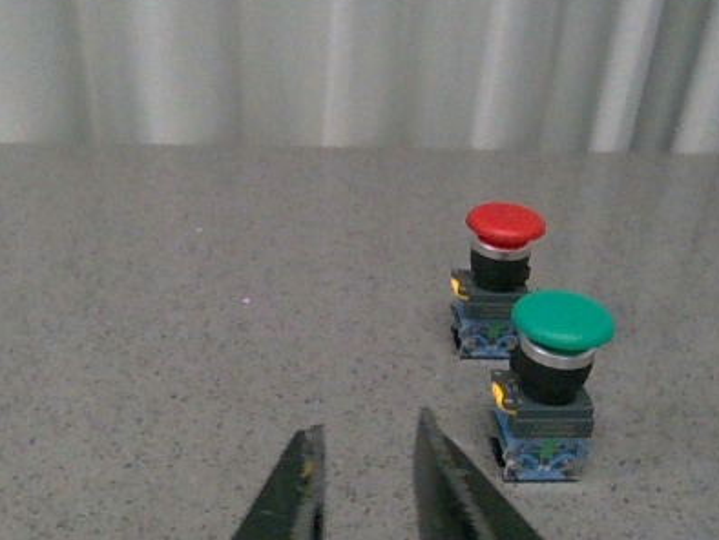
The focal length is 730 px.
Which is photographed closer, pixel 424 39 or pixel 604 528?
pixel 604 528

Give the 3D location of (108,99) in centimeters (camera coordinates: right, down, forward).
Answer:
(-23.8, -16.2, 67.6)

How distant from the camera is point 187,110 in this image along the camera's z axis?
66.4 cm

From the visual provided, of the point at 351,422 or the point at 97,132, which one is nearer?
the point at 351,422

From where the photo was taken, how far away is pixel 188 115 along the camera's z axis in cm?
66.8

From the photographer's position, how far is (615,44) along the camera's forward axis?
0.682 m

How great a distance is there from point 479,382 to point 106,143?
48.3cm

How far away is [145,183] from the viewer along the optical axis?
0.581 metres

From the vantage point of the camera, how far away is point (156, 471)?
0.299 m

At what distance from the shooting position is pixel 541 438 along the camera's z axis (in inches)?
11.86

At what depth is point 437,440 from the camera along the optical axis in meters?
0.093

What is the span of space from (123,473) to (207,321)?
12.2 cm

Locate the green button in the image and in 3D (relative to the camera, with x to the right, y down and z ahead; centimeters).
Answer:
(553, 407), at (7.7, 5.5, 29.6)

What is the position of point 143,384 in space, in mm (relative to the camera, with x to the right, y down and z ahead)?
(-107, 56, 351)

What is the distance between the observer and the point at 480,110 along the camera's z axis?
69.4 cm

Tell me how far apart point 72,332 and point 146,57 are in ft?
1.108

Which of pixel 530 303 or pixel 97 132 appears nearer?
pixel 530 303

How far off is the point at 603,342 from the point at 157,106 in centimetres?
49.7
